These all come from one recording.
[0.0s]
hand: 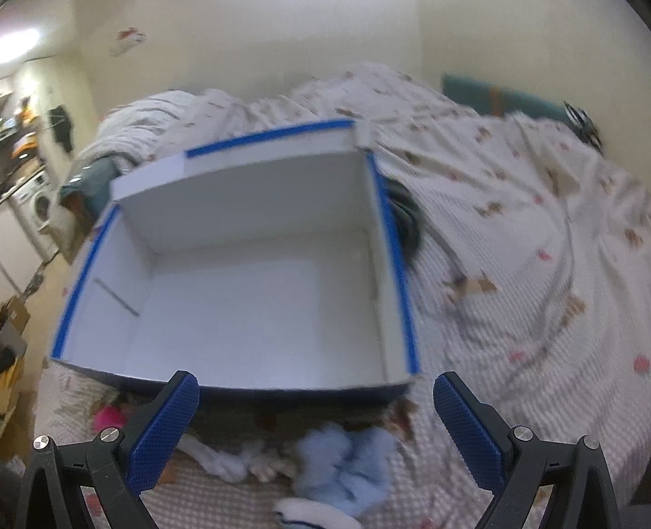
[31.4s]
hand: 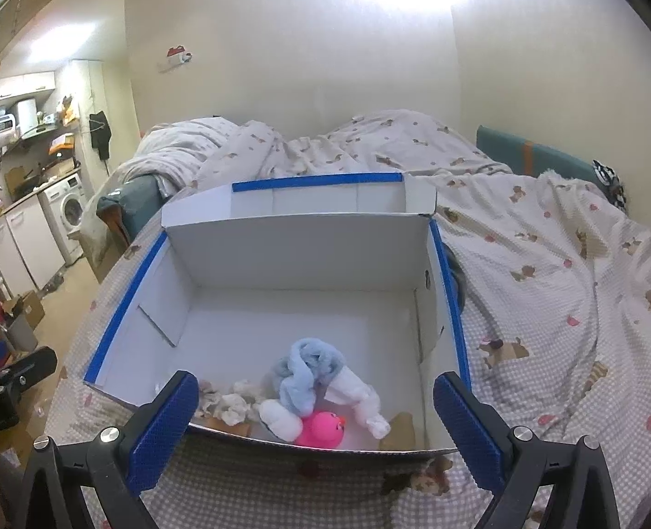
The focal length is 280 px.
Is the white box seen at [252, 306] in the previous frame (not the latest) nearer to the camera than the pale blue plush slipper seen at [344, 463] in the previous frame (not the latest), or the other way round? pale blue plush slipper
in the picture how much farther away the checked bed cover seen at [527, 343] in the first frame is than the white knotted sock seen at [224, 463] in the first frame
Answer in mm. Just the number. 60
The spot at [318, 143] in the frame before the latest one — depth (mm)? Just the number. 487
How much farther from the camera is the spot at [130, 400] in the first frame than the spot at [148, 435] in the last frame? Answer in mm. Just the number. 187
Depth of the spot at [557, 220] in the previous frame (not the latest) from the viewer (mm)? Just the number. 388
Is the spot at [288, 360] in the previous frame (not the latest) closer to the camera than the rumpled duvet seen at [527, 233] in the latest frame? Yes.
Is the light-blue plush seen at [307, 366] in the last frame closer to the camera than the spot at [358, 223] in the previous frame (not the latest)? Yes.
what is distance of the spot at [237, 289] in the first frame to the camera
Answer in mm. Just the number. 337
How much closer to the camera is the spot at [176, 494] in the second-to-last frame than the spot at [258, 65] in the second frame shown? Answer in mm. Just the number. 1193
